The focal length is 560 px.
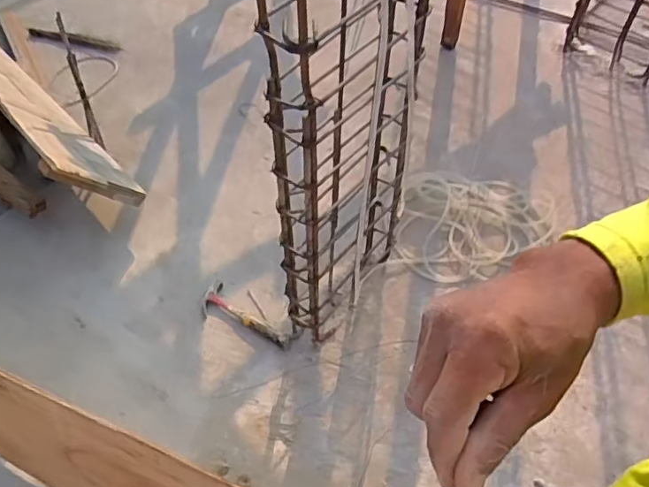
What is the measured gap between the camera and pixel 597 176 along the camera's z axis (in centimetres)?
168.1

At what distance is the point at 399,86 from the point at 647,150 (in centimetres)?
110.1

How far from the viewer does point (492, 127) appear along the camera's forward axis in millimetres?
1887

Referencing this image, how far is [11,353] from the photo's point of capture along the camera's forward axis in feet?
4.69

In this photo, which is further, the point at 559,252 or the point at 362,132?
the point at 362,132

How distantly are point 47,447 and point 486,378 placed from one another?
1.08m

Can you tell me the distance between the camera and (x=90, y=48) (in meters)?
2.26

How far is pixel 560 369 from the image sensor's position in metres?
0.27

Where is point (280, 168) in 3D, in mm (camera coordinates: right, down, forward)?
(-71, -123, 906)

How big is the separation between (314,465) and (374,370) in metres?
0.27

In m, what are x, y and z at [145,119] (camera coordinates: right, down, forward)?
(-0.616, -0.426, 1.911)

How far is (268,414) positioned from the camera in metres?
1.33

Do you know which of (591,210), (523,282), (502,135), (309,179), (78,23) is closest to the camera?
(523,282)

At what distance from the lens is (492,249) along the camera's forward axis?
1.55 meters

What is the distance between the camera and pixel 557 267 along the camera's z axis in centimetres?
30.6

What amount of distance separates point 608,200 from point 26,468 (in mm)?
1632

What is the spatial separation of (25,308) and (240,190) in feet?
2.26

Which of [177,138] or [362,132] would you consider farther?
[177,138]

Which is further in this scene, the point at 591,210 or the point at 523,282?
the point at 591,210

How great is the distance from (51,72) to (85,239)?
847 mm

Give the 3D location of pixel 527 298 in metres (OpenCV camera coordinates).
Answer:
(0.101, 0.027, 0.278)

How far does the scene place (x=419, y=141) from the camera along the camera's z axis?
1.86m

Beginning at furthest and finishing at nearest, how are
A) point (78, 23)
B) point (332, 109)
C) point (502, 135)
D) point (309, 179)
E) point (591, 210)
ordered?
point (78, 23)
point (502, 135)
point (591, 210)
point (332, 109)
point (309, 179)
